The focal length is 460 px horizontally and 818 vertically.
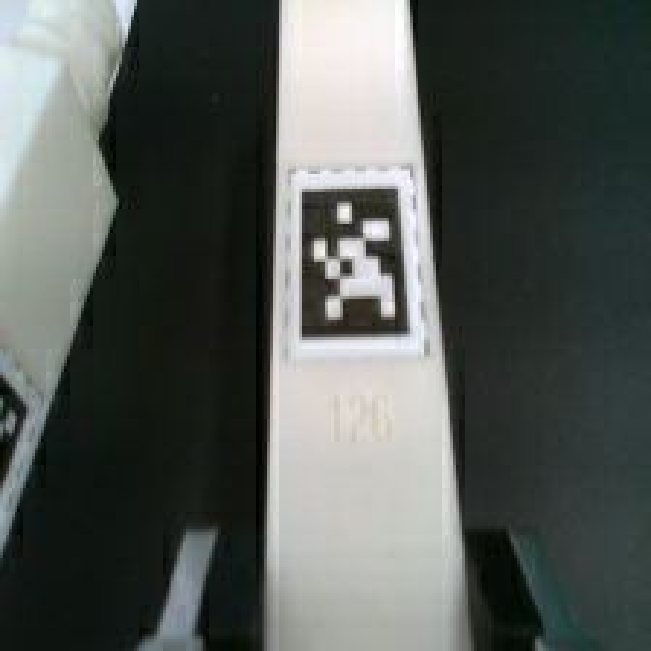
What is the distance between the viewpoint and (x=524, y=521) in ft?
0.34

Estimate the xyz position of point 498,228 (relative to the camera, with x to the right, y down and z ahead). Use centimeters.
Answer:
(4.7, -1.4, 12.8)

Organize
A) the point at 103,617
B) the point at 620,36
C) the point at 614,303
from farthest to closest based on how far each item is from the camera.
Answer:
the point at 620,36 → the point at 614,303 → the point at 103,617

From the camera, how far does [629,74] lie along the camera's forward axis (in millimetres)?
145

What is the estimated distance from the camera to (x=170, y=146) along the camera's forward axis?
0.460 ft

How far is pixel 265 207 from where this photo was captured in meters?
0.13

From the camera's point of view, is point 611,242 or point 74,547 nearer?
point 74,547

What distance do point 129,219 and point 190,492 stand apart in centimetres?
5.2

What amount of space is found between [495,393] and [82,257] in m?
0.11

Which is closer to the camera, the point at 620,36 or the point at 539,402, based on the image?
the point at 539,402

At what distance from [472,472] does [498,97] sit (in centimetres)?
7.1

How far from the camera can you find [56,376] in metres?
0.12

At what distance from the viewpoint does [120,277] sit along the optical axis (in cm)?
12.6

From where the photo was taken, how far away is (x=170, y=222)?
0.13 metres

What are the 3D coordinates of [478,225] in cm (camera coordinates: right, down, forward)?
(4.1, -1.5, 12.9)

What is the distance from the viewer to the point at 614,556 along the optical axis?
101 millimetres

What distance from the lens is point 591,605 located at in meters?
0.10

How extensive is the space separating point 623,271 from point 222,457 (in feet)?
0.36

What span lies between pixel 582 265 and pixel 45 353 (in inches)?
5.42

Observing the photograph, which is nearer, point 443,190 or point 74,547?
point 74,547

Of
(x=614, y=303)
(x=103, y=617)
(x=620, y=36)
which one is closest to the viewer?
(x=103, y=617)

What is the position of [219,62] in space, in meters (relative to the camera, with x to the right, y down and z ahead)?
(-0.036, -0.047, 0.150)
